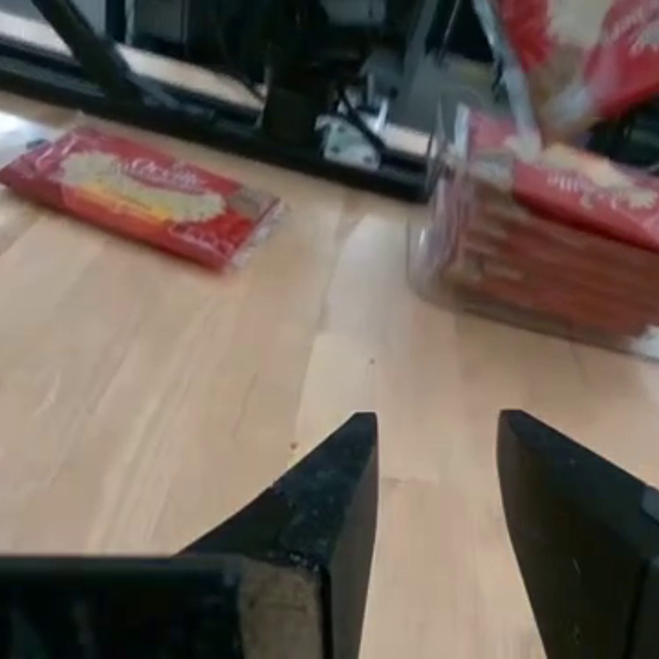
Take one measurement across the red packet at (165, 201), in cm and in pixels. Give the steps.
Physical size ≈ 16.6 cm
Edges: (30, 150), (259, 237)
Apparent size = √((259 - 30)² + (237 - 150)²) = 245 px
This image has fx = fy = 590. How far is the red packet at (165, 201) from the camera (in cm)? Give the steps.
Distance = focal length · physical size / apparent size = 590 · 16.6 / 245 = 40.0 cm
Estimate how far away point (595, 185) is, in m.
0.390
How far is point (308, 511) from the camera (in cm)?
6.7
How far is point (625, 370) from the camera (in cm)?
42.2
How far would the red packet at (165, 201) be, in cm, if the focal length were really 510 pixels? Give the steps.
Distance = focal length · physical size / apparent size = 510 · 16.6 / 245 = 34.6 cm
